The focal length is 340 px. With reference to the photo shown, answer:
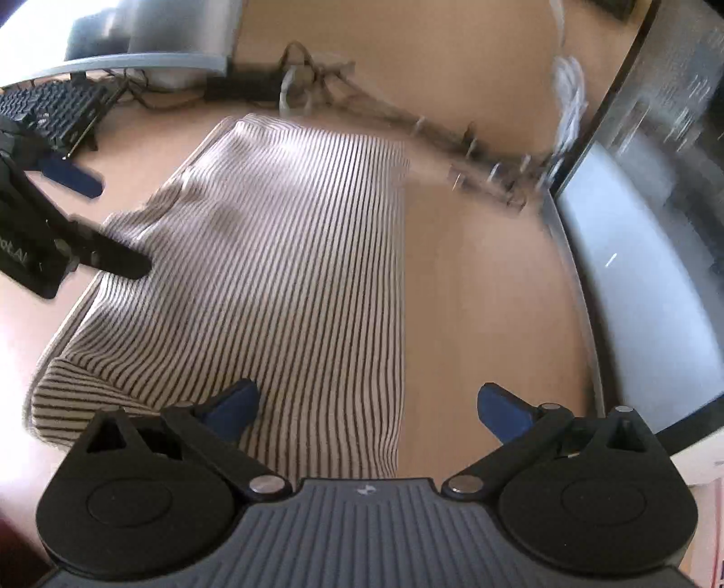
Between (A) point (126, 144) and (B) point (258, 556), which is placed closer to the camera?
(B) point (258, 556)

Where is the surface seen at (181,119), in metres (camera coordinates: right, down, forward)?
(-0.202, -0.203, 0.280)

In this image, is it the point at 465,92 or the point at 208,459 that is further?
the point at 465,92

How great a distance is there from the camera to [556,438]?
7.1 centimetres

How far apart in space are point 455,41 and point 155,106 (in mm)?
344

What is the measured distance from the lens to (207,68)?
0.715ft

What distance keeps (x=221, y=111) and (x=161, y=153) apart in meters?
0.10

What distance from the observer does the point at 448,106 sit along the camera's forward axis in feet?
1.06

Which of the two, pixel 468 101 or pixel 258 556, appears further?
pixel 468 101

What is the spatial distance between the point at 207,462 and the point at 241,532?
0.02 meters

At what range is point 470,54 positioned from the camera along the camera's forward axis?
271mm

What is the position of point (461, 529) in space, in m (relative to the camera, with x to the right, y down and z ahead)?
(0.015, 0.037, 0.046)

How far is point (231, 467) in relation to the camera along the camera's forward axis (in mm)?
61

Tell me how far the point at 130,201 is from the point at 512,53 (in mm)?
387

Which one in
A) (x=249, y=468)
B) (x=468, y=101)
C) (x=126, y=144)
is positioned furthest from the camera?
(x=468, y=101)

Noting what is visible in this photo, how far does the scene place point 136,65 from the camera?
20.9 cm

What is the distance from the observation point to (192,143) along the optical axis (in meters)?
0.26

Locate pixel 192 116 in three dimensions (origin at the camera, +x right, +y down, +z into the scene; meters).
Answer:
(-0.193, -0.210, 0.288)

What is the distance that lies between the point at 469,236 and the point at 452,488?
0.25 metres

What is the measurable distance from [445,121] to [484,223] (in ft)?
0.46

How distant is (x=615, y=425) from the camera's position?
70 mm

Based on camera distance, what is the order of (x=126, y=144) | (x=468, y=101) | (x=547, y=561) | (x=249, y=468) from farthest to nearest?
(x=468, y=101), (x=126, y=144), (x=249, y=468), (x=547, y=561)

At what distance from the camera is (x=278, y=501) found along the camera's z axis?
5.4 centimetres
